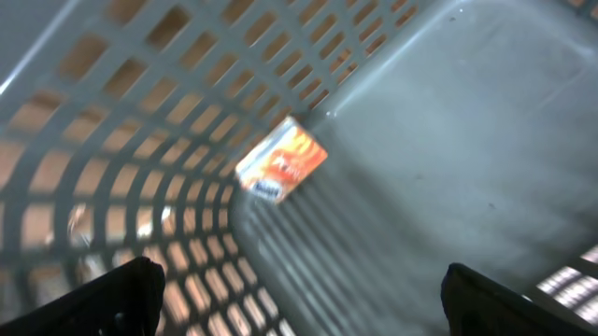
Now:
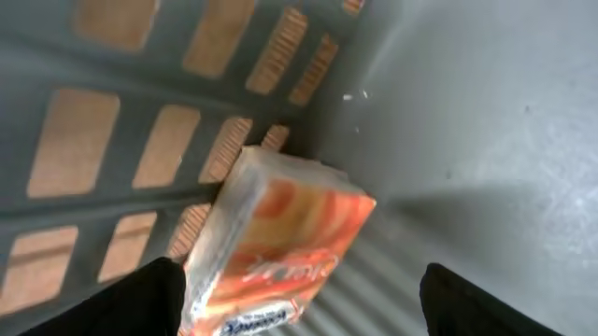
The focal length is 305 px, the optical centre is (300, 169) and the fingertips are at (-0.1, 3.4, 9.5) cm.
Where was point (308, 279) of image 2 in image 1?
[293, 178]
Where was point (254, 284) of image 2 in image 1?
[274, 167]
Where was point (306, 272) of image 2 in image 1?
[293, 173]
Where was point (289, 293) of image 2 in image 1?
[283, 181]
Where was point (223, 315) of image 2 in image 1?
[257, 178]
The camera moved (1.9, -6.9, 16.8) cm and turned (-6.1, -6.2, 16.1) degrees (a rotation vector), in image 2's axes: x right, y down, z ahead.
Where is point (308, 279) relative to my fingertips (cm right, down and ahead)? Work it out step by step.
Match in image 1: (293, 178)
Lens distortion: small
Corrected for the turn = (293, 178) rotated by (6.1, 6.2, -16.1) degrees = (324, 143)
Shift in y = 143 - 279 = -136 px
Pixels from centre = 143 - 169 = -26 px
Depth = (focal length * move down - pixels from centre * move ahead) / shift = (305 * (-6.9) - (-26) * 16.8) / (-136) = (-2104.5 - (-436.8)) / (-136) = -1667.7 / (-136) = 12.3 cm
Right of the camera = (x - centre x) * depth / focal length = (308 - 300) * 12.3 / 305 = 0.3 cm
Down from the camera = (y - centre y) * depth / focal length = (279 - 169) * 12.3 / 305 = 4.4 cm
Offset = (right, down, depth) - fingertips = (0.3, 4.4, 12.3) - (-0.1, 3.4, 9.5) = (0.4, 1.0, 2.8) cm
Is that point where the fingertips would close? no
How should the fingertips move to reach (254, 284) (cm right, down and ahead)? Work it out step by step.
Match in image 1: (274, 167)
Lens distortion: small
Corrected for the turn = (274, 167) rotated by (6.1, 6.2, -16.1) degrees = (303, 138)
Shift in y = 138 - 284 = -146 px
Pixels from centre = 138 - 169 = -31 px
Depth = (focal length * move down - pixels from centre * move ahead) / shift = (305 * (-6.9) - (-31) * 16.8) / (-146) = (-2104.5 - (-520.8)) / (-146) = -1583.7 / (-146) = 10.8 cm
Right of the camera = (x - centre x) * depth / focal length = (254 - 300) * 10.8 / 305 = -1.6 cm
Down from the camera = (y - centre y) * depth / focal length = (284 - 169) * 10.8 / 305 = 4.1 cm
Offset = (right, down, depth) - fingertips = (-1.6, 4.1, 10.8) - (-0.1, 3.4, 9.5) = (-1.5, 0.7, 1.3) cm
Is that point where the fingertips would close? maybe
